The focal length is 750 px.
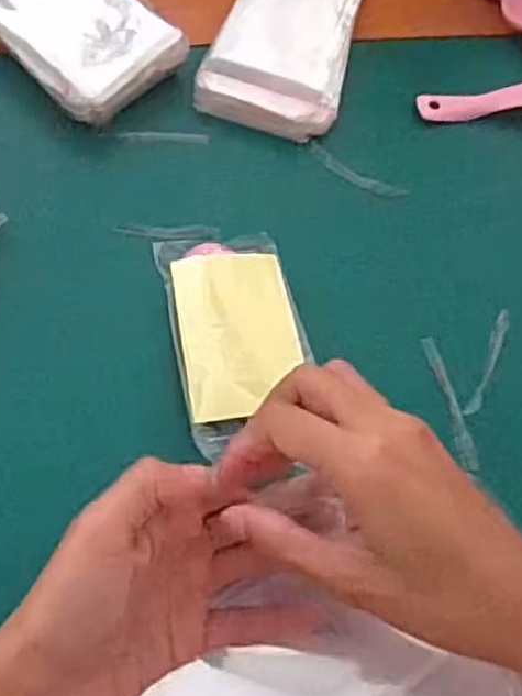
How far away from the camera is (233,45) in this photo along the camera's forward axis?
0.465m

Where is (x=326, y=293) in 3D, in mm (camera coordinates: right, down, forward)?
(35, -33, 429)

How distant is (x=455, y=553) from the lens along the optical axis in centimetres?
27.3

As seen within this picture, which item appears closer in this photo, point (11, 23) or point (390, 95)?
point (11, 23)

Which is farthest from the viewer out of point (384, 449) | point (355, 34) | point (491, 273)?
point (355, 34)

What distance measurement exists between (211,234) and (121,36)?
0.437ft

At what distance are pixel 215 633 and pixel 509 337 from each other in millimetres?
223

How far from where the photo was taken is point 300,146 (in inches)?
18.23

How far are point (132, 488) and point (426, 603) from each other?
10.7cm

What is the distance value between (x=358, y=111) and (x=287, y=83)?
0.052m

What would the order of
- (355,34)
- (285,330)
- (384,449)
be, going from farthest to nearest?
(355,34) > (285,330) > (384,449)

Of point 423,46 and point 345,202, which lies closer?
point 345,202

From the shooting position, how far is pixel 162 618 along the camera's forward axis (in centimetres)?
31.5

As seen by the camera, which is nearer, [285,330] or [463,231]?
[285,330]

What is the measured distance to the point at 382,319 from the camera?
1.401 ft

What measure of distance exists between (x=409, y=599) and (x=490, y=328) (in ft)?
0.659

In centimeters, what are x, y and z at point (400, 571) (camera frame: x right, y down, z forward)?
(4.5, 7.2, 27.9)

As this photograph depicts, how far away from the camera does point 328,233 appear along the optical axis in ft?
1.454

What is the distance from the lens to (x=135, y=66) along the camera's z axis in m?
0.425

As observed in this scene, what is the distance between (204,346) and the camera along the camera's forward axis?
385 millimetres

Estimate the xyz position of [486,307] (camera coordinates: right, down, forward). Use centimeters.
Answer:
(12.3, -2.6, 44.3)

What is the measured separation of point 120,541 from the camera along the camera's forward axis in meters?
0.283
